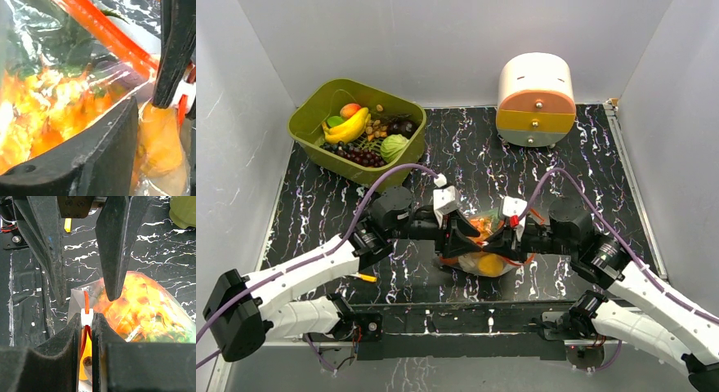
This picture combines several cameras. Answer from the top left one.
The camera depth at the point at (136, 152) is 16 cm.
In this image, the depth of the white slider at (187, 92) is roughly 15 cm.
As far as I can tell, the point at (96, 48) is 18 cm from the camera.
The picture puts the point at (78, 81) at a depth of 18 cm.
The point at (176, 38) appears at a camera distance of 14 cm.
The camera depth at the point at (83, 45) is 18 cm.
